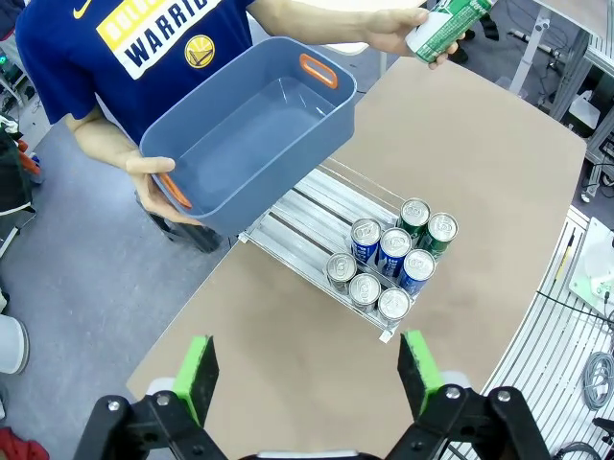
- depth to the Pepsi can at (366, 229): 568 mm.
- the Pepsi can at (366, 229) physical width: 44 mm.
